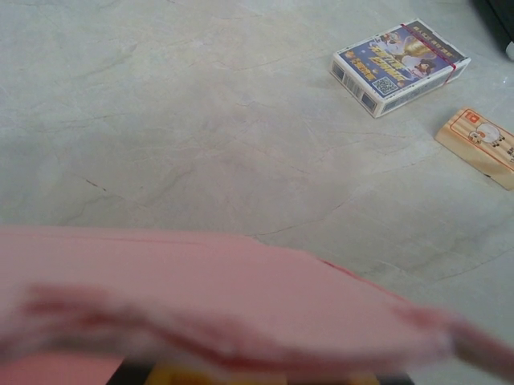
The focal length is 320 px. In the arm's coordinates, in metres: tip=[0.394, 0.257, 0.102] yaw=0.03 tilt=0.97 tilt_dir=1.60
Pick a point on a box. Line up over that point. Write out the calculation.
Box: at (402, 63)
Going straight down, the gripper lands at: (258, 337)
Offset right in the image ≈ 0.112 m
Offset up in the image ≈ 0.187 m
Image right, in the arm's axes = (cos(yaw), sin(yaw)) = (cos(0.03), sin(0.03)) = (1.000, 0.030)
Image up, in the arm's axes = (-sin(yaw), cos(yaw)) = (-0.030, 1.000)
Move = offset right × image right + offset up × image up = 0.112 × (1.000, 0.030) + 0.187 × (-0.030, 1.000) = (0.106, 0.190) m
Goal = tip + move = (0.394, 0.257) + (0.106, 0.190) = (0.500, 0.447) m
Distance to move = √(0.106² + 0.190²) = 0.218 m
Already lined up (within 0.02 m)? 0.218 ≥ 0.02, so no
